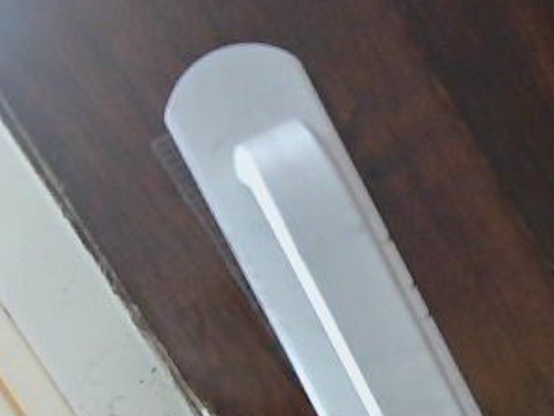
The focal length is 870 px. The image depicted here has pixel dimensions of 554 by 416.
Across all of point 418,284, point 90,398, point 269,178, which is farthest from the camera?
point 90,398

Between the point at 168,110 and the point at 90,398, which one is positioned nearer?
the point at 168,110

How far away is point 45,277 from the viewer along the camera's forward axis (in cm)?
25.5

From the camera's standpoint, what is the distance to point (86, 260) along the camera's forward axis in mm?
254

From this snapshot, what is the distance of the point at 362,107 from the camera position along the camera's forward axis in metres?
0.18

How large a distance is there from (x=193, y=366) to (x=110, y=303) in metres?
0.08

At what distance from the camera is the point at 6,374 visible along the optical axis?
0.830ft

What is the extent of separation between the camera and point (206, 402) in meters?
0.18

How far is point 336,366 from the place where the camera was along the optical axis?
0.16 meters

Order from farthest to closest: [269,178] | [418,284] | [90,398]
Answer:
[90,398]
[418,284]
[269,178]

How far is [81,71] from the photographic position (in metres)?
0.18

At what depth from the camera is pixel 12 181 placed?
25.8 cm

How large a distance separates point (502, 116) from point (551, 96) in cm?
1.6

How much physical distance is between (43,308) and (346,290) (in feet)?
0.44

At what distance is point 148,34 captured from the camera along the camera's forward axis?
18.6 cm

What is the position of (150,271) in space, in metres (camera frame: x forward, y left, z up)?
(0.180, 0.025, -0.013)

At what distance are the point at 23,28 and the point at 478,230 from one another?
0.10 metres

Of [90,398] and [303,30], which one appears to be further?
[90,398]

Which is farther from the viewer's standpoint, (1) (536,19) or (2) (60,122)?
(1) (536,19)

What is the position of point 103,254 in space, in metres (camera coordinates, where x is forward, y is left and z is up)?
(0.181, 0.034, -0.010)

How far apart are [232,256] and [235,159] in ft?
0.08

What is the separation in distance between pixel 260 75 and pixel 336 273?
4.4 cm

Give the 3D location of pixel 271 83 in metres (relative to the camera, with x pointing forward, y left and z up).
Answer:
(0.167, 0.001, 0.023)
